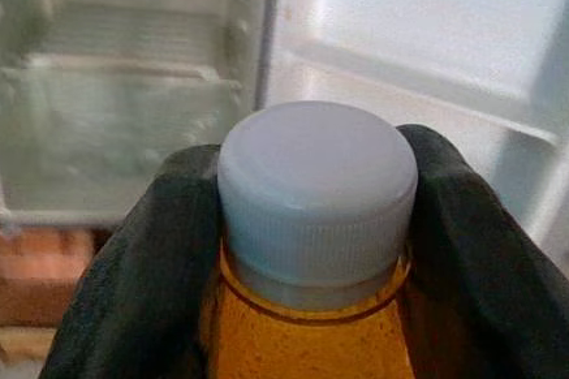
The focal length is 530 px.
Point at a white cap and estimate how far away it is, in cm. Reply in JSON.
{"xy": [318, 176], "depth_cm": 7.0}
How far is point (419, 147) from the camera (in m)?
0.083
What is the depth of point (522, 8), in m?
0.552
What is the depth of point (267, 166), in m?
0.073
